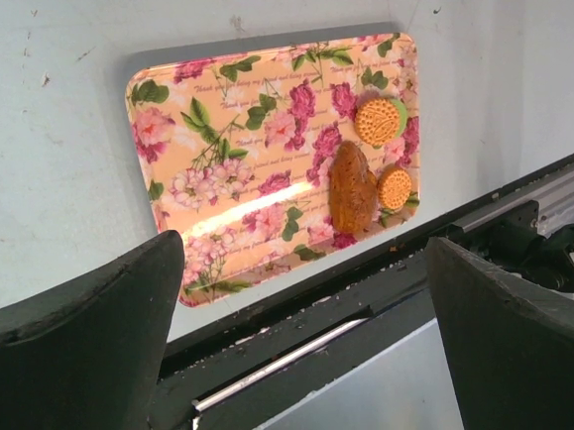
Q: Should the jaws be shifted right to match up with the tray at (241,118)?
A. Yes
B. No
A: B
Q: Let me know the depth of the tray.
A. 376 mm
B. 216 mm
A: A
